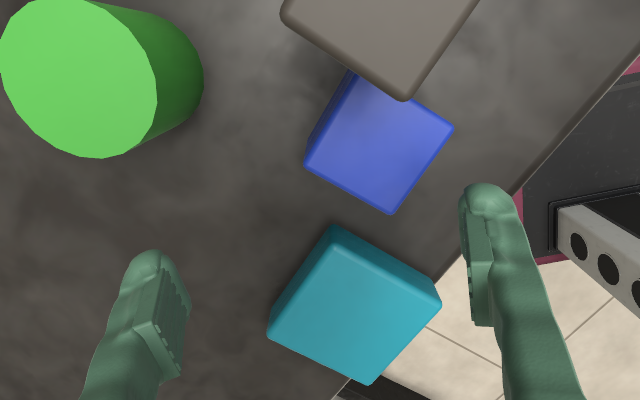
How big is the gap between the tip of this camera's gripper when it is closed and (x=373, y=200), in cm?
4.7

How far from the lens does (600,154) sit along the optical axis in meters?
0.738

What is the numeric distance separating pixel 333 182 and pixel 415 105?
0.158 ft

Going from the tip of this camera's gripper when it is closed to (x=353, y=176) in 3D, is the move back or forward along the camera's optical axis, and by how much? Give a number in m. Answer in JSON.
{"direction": "forward", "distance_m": 0.031}

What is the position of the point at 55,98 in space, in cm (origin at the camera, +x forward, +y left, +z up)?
(14.4, 10.4, 4.0)

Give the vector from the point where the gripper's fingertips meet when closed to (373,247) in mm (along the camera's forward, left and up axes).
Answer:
(94, -35, -11)

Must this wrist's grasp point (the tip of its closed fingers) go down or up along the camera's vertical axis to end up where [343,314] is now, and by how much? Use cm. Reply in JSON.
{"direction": "down", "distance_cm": 5.0}

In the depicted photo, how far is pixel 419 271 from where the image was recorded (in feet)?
0.794

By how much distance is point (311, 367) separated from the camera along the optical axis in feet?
0.903

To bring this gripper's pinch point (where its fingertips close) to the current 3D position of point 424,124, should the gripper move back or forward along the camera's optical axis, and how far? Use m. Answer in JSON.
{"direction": "forward", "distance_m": 0.021}

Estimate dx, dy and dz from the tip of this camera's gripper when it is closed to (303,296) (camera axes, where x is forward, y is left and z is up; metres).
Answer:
(0.080, 0.008, -0.038)

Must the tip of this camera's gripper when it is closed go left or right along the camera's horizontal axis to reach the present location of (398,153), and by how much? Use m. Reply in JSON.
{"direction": "right", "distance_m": 0.036}

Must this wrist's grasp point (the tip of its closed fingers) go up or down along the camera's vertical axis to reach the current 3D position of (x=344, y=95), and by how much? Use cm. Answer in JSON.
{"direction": "up", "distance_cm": 6.2}

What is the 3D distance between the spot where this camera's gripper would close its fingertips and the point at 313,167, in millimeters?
44

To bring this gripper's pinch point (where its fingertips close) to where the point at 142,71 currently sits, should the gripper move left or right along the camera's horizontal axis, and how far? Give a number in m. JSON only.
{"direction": "left", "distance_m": 0.066}

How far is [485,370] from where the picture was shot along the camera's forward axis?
1280 millimetres

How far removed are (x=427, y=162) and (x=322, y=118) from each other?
57 millimetres

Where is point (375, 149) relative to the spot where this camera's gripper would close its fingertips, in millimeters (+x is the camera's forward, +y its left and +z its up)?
(26, -26, 41)

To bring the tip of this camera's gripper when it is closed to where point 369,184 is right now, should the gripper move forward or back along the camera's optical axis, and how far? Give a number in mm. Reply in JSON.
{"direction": "forward", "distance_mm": 32}

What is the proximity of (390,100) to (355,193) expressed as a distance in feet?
0.143
